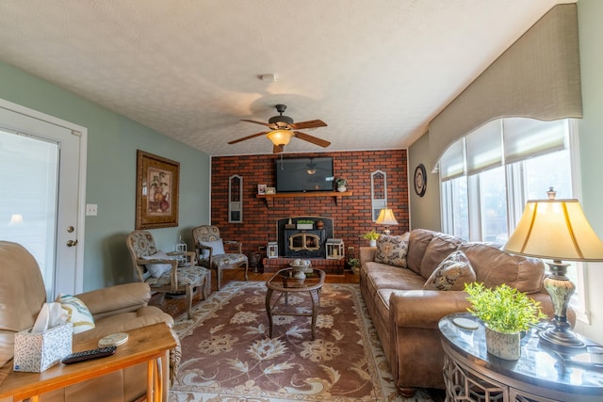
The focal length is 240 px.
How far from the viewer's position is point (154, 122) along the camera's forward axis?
11.0 ft

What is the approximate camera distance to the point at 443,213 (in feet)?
11.3

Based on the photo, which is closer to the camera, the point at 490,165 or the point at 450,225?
the point at 490,165

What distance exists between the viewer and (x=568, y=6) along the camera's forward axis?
1.45 m

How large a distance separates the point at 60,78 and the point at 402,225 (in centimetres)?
525

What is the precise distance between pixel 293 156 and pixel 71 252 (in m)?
3.72

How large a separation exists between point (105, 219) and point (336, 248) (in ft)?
12.0

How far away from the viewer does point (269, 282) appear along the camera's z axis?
2496 millimetres

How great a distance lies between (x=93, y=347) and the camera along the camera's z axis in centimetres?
108

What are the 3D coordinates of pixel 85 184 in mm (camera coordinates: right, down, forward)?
(-2320, -172, 2619)

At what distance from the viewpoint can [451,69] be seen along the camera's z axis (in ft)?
6.84

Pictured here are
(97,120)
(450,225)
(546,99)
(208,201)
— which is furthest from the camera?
(208,201)

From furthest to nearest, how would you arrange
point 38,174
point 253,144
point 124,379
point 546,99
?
point 253,144 → point 38,174 → point 546,99 → point 124,379

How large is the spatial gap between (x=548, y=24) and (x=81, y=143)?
13.3 ft

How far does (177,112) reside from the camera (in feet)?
9.76

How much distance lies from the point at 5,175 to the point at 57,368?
2026 mm

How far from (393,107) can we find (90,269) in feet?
12.7

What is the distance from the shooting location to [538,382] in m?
0.91

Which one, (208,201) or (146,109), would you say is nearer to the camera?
(146,109)

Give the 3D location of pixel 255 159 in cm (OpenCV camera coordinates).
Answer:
(-98, -89, 526)

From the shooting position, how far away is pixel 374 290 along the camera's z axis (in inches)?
94.8

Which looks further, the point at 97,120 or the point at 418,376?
the point at 97,120

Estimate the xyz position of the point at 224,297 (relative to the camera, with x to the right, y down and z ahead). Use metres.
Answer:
(-1.05, 1.33, 3.34)
